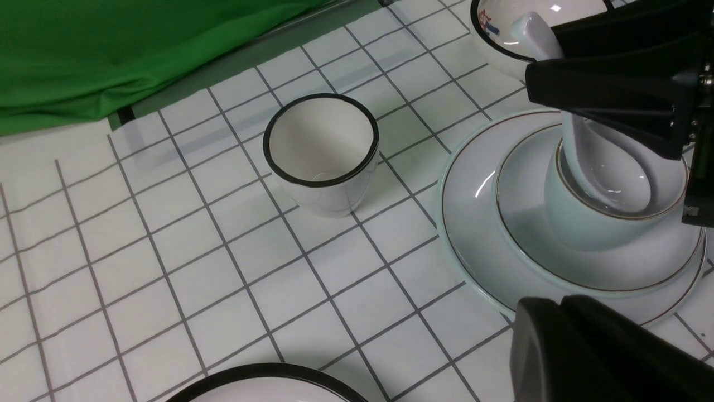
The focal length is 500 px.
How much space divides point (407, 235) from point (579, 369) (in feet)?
0.941

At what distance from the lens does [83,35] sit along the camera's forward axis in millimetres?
422

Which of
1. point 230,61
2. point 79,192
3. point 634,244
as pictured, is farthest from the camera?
point 230,61

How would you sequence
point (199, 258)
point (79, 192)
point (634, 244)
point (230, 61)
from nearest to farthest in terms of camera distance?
point (634, 244) < point (199, 258) < point (79, 192) < point (230, 61)

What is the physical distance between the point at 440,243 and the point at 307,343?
119 millimetres

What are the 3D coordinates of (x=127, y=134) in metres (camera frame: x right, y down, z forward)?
(-0.199, -0.062, 0.436)

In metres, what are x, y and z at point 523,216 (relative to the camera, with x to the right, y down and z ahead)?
(0.114, 0.006, 0.350)

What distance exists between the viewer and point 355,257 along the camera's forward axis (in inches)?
14.50

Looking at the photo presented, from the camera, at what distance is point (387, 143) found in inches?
16.43

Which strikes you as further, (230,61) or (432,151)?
(230,61)

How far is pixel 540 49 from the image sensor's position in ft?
0.773

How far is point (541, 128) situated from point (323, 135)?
15.2 centimetres

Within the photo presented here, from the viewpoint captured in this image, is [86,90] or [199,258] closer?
[199,258]

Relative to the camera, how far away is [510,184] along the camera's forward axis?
1.129ft

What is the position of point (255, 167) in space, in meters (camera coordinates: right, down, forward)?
(-0.085, -0.032, 0.412)

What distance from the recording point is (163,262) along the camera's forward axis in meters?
0.375

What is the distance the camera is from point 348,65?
0.462 metres

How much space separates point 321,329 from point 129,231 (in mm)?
170

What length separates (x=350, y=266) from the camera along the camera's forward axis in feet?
1.197

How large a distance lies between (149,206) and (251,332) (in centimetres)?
13.8

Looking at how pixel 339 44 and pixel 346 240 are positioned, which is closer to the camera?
pixel 346 240

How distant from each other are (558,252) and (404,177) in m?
0.126

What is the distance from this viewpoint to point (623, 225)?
0.278 metres
